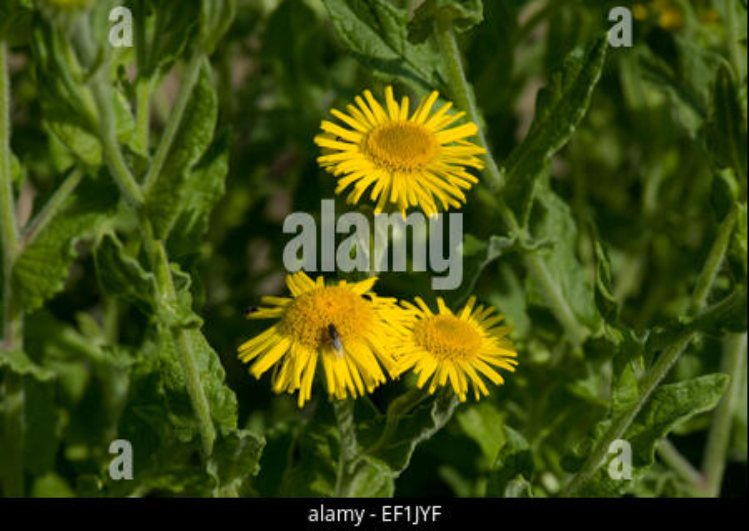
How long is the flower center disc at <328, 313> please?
about 0.6 in
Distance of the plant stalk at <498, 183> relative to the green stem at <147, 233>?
about 2.5 in
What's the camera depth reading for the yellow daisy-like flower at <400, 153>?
about 9.6 in
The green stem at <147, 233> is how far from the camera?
about 10.2 in
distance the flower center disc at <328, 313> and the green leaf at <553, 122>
about 2.3 in
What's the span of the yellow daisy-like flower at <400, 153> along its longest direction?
about 1.1 in
